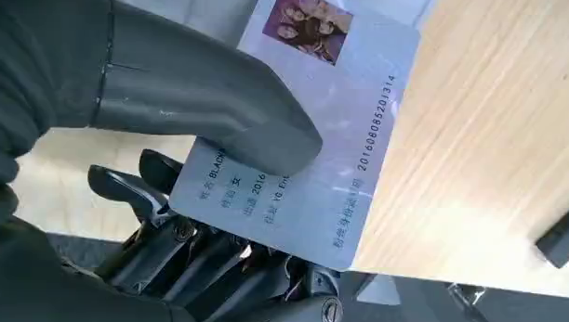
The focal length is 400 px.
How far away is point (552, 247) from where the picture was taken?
1.142 ft

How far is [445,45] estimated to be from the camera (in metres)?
0.20

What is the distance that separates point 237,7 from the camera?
149 millimetres

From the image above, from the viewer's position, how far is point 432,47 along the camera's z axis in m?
0.20

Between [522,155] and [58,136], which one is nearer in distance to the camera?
[58,136]

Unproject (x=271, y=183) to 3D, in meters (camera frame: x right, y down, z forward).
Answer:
(-0.004, 0.007, 0.125)

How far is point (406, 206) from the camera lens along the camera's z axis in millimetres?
261

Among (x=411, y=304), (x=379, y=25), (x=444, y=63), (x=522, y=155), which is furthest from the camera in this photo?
(x=411, y=304)

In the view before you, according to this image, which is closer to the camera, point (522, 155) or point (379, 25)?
point (379, 25)

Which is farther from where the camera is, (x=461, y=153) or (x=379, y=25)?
(x=461, y=153)

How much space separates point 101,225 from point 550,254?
0.37 metres

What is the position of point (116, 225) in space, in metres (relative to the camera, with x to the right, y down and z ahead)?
(-0.079, 0.031, 0.194)

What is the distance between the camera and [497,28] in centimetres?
20.9

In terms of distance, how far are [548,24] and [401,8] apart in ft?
0.40

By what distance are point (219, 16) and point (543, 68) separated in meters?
0.20

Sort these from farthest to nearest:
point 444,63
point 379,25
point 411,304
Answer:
point 411,304 → point 444,63 → point 379,25

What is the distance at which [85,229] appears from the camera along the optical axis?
19.0 cm

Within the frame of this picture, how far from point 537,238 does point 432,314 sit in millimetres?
1211

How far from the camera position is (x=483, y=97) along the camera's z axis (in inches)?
9.15

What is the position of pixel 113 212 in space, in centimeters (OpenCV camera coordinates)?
(-7.8, 2.4, 18.9)

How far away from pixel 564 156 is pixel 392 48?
0.24 meters

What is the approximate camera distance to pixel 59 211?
0.18m

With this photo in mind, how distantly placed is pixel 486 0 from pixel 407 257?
0.595 feet
